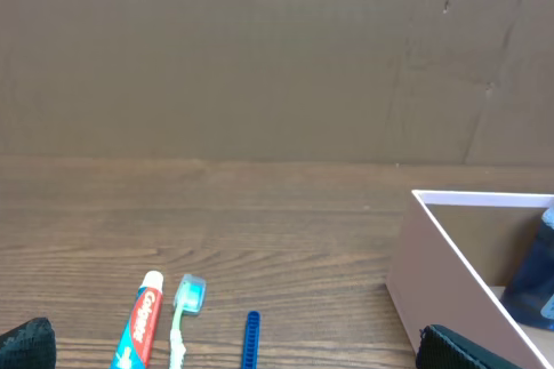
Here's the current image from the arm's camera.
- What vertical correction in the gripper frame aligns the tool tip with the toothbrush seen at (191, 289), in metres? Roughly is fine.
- down 0.14 metres
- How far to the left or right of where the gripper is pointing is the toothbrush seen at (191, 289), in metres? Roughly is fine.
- left 0.04 metres
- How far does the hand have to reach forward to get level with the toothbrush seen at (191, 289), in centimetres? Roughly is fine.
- 20 centimetres
